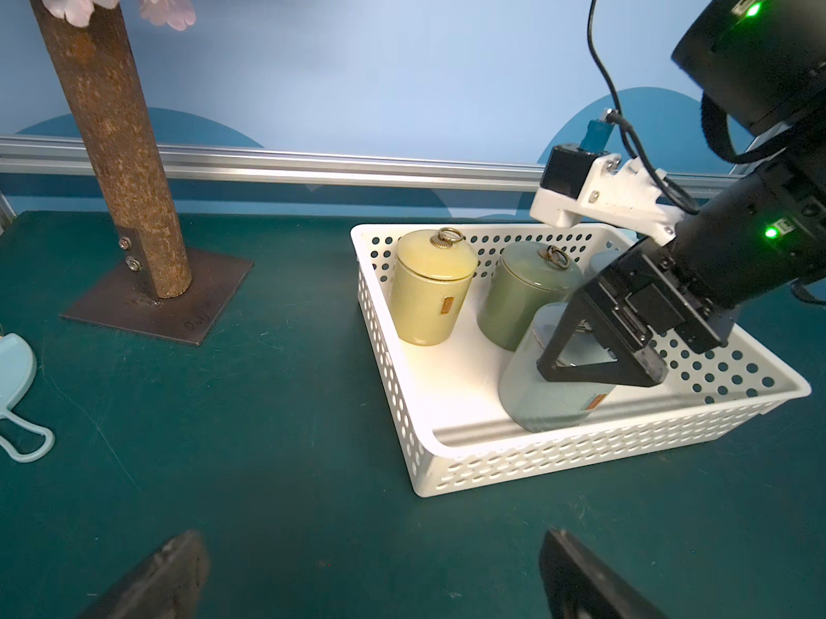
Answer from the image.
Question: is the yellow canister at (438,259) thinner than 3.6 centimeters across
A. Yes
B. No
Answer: B

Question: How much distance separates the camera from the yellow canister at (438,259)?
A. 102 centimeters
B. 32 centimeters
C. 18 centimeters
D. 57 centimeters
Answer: B

